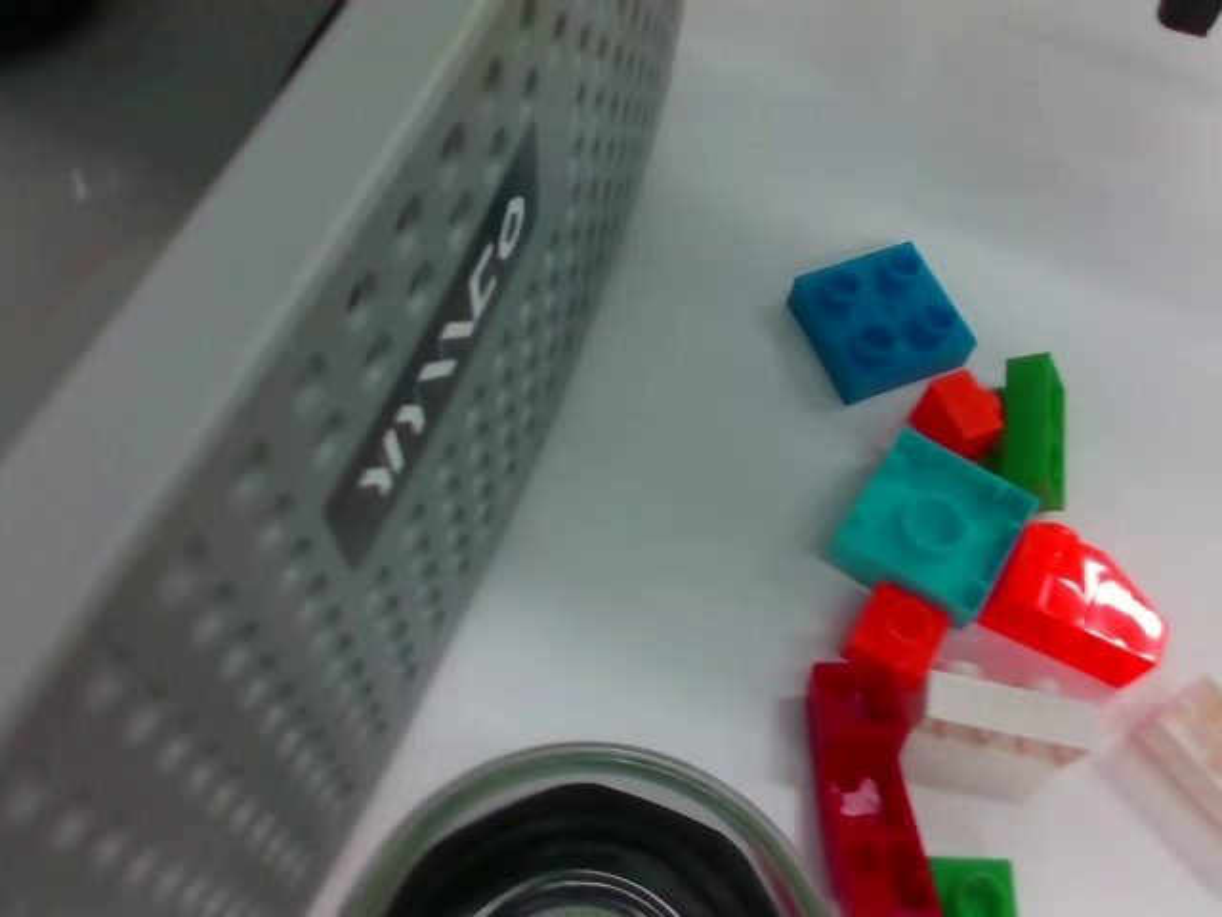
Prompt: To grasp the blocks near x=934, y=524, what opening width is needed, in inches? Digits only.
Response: 1.2

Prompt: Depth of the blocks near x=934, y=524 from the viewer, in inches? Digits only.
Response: 9.4

